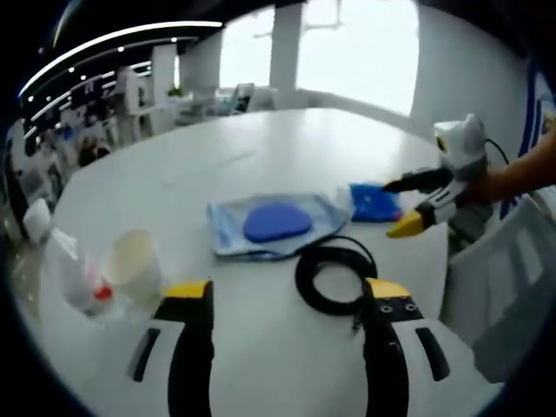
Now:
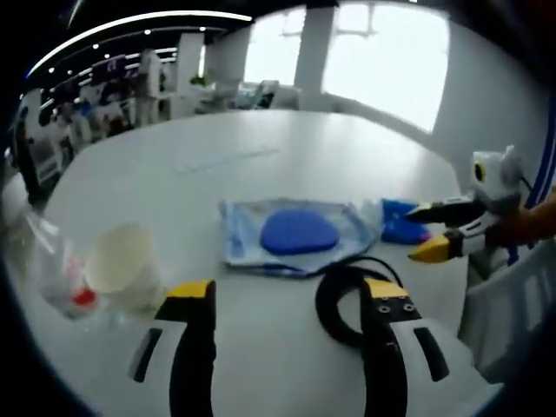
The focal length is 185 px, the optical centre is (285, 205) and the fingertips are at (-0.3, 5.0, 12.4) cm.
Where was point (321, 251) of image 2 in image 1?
[297, 235]
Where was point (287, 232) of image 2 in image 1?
[266, 223]
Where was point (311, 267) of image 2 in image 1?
[288, 249]
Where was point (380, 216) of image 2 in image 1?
[350, 200]
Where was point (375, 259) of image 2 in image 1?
[346, 237]
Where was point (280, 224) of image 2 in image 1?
[259, 217]
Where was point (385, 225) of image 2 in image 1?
[356, 208]
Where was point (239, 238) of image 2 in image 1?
[225, 232]
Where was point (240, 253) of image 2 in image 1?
[227, 244]
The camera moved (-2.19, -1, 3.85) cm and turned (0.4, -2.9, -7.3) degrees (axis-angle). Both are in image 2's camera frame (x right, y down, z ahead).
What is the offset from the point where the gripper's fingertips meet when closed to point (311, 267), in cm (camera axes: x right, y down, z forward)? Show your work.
Match in image 1: (288, 249)
Lens distortion: too large to triangulate
Depth by eye: about 21.0 cm
Right of the camera: about 3.1 cm
Down from the camera: about 7.3 cm
From the fingertips = (right, down, depth) - fingertips = (3.1, 7.3, 21.0) - (-0.3, 5.0, 12.4) = (3.4, 2.3, 8.6) cm
If I closed now, would that point be between the fingertips? no
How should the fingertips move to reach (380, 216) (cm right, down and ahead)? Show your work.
Match in image 1: (350, 200)
Lens distortion: too large to triangulate
Depth by eye: about 28.2 cm
Right of the camera: about 16.1 cm
Down from the camera: about 1.9 cm
From the fingertips = (right, down, depth) - fingertips = (16.1, 1.9, 28.2) - (-0.3, 5.0, 12.4) = (16.4, -3.1, 15.8) cm
If I closed now, would that point be between the fingertips? no
